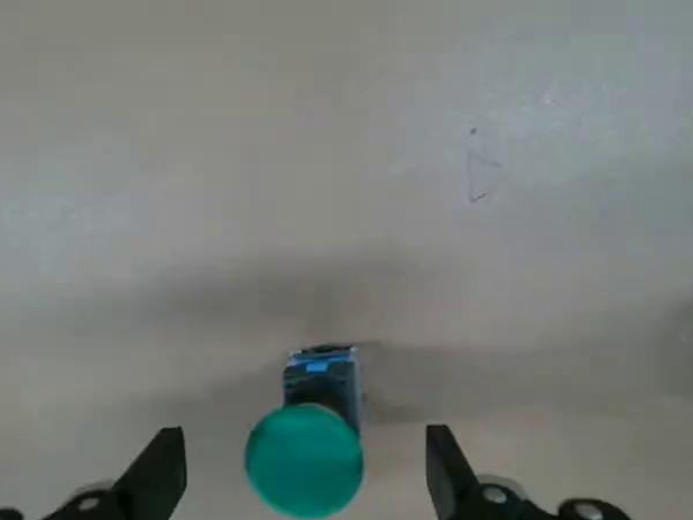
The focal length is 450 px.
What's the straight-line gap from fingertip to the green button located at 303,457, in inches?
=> 0.7 in
